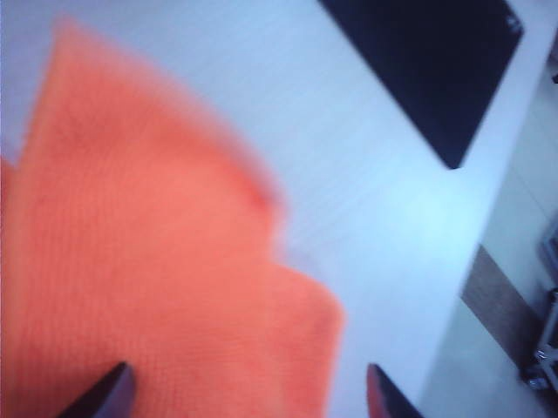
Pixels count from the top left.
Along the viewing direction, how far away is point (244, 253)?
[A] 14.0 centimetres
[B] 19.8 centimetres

[B] 19.8 centimetres

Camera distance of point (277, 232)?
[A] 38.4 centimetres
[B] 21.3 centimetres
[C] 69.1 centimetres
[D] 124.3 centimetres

[B] 21.3 centimetres

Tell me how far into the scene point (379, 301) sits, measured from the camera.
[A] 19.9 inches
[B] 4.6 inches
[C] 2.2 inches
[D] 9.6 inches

[D] 9.6 inches

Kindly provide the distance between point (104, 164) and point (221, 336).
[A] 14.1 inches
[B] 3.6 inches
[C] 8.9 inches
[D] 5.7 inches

[B] 3.6 inches

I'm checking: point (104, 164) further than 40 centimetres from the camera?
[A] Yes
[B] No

[B] No

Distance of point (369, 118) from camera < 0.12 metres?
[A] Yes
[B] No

[B] No

